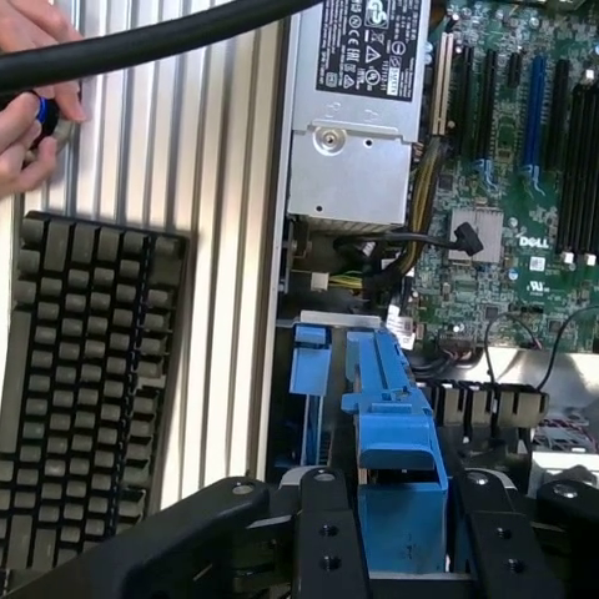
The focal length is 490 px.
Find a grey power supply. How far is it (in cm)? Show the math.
Pixel: (361, 49)
Edge pixels: (293, 113), (419, 116)
Size in pixels = sqrt((419 - 293)^2 + (116 - 113)^2) = 126 px
True size: about 6.6 cm
Depth = focal length * true size / size in pixels = 490 * 6.6 / 126 = 25.7 cm
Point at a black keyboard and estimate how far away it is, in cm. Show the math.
Pixel: (86, 386)
Edge pixels: (1, 403), (160, 425)
Size in pixels = sqrt((160 - 1)^2 + (425 - 403)^2) = 161 px
True size: about 12.3 cm
Depth = focal length * true size / size in pixels = 490 * 12.3 / 161 = 37.4 cm
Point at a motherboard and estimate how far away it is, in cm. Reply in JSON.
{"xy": [583, 109], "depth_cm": 41.5}
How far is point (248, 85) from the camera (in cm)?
41.0
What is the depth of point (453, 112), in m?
0.40
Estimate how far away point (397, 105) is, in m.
0.26
